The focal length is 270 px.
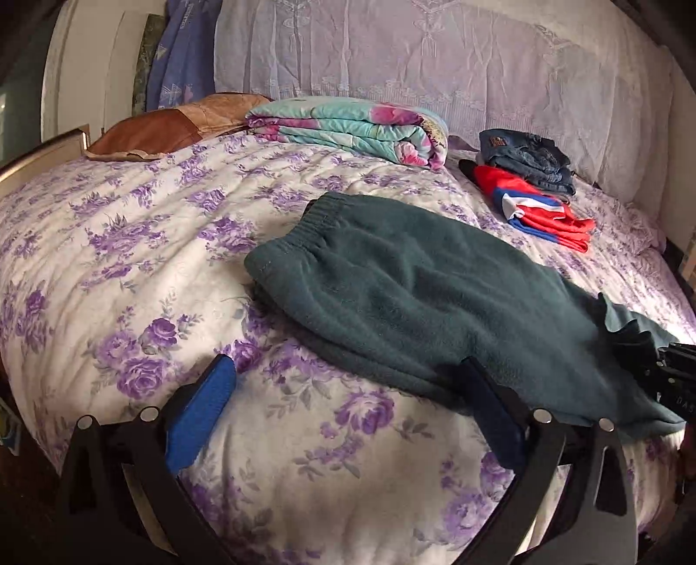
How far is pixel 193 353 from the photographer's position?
0.094 meters

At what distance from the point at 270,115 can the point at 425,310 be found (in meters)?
0.575

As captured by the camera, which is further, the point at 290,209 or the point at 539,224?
the point at 539,224

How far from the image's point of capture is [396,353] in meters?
0.103

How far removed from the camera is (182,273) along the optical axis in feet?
0.413

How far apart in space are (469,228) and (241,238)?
163mm

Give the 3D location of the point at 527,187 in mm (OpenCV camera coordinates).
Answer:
(351, -190, 405)

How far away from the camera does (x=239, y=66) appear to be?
0.681 metres

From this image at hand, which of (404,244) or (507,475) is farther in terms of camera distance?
(404,244)

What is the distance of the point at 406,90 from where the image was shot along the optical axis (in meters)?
0.683

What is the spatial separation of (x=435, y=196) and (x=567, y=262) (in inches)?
8.70

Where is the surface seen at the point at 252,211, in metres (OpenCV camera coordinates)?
(-0.076, -0.060, 0.202)

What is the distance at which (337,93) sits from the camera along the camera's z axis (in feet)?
2.428

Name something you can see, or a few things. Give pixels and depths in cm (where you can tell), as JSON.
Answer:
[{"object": "pale lace cover", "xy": [435, 65]}, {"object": "elastic waistband", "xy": [312, 217], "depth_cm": 15.7}, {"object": "brown pillow", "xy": [169, 126], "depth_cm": 37.3}, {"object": "bed", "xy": [130, 270], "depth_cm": 11.7}, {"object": "folded floral quilt", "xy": [352, 126], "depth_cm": 45.9}]

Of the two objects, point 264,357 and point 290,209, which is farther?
point 290,209

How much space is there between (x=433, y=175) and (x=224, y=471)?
1.491 ft

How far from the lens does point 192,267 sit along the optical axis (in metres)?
0.132

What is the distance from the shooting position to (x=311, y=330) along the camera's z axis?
108mm
